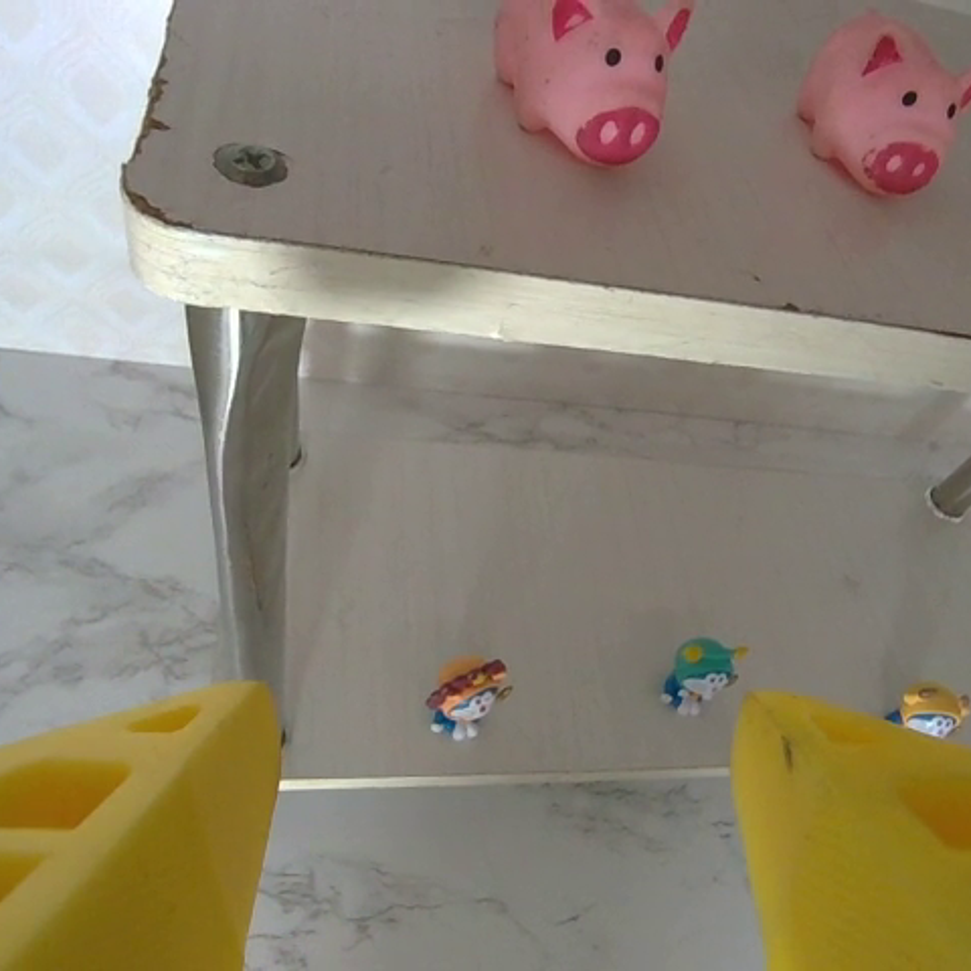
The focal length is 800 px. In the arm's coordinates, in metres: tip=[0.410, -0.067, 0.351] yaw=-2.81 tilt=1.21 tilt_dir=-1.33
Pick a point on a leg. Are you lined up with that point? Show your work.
Leg: pixel (251, 466)
Spot straight below the gripper: below the picture
Error right in the picture ≈ -0.046 m
Error up in the picture ≈ 0.080 m
Picture right, in the arm's axes = (cos(yaw), sin(yaw)) = (cos(-2.81), sin(-2.81)) = (-0.946, -0.326)
Picture up, in the arm's axes = (-sin(yaw), cos(yaw)) = (0.326, -0.946)
Move = error right × picture right + error up × picture up = -0.046 × (-0.946, -0.326) + 0.080 × (0.326, -0.946) = (0.070, -0.061) m
Goal = tip + move = (0.410, -0.067) + (0.070, -0.061) = (0.480, -0.128) m
Length of the move = √(0.070² + (-0.061)²) = 0.093 m
Lined up (within 0.02 m)? 0.093 ≥ 0.02, so no
